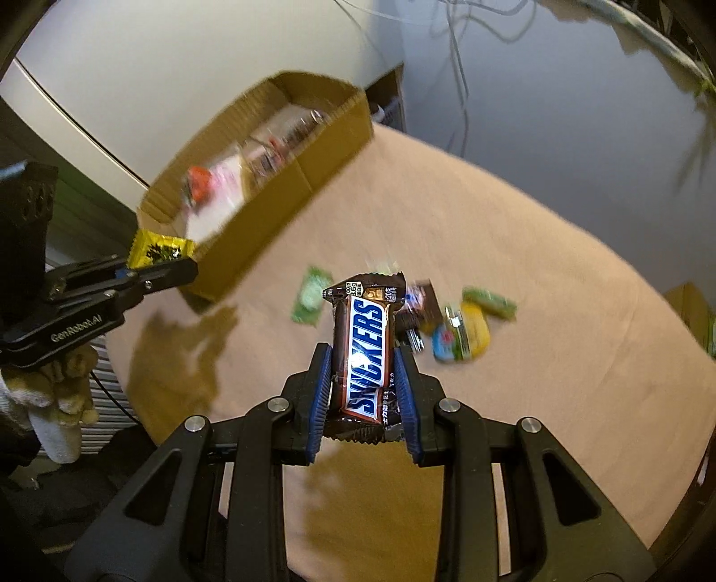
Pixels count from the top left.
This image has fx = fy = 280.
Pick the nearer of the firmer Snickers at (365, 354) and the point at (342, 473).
the firmer Snickers at (365, 354)
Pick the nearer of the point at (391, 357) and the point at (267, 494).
the point at (267, 494)
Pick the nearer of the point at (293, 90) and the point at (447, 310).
the point at (447, 310)
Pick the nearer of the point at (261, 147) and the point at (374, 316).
the point at (374, 316)
